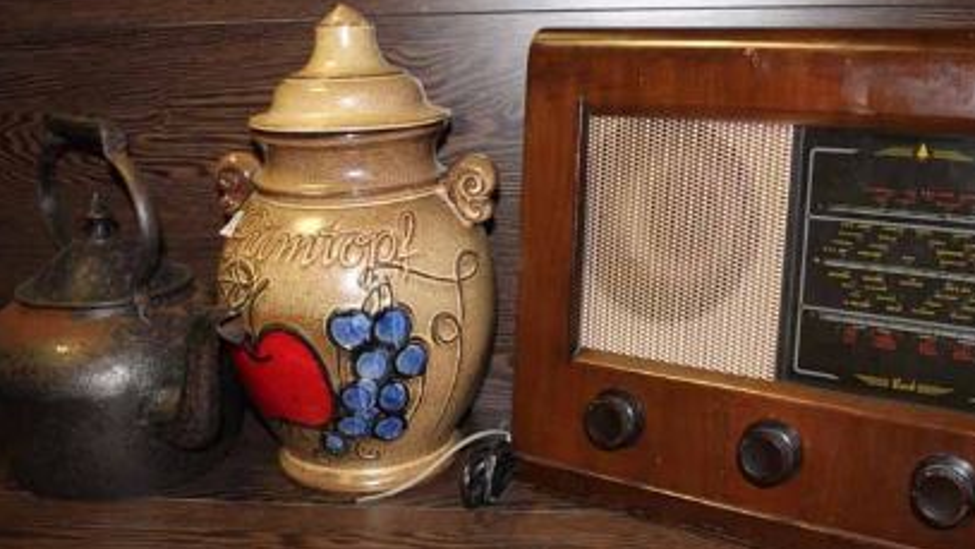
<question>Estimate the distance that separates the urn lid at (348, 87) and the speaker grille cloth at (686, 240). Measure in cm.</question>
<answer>22.5 centimetres</answer>
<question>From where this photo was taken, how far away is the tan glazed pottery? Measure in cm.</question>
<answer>103.9 centimetres</answer>
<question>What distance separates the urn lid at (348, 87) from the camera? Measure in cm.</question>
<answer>105.7 centimetres</answer>
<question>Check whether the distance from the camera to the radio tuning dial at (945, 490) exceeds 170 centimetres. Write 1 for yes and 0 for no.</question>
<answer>0</answer>
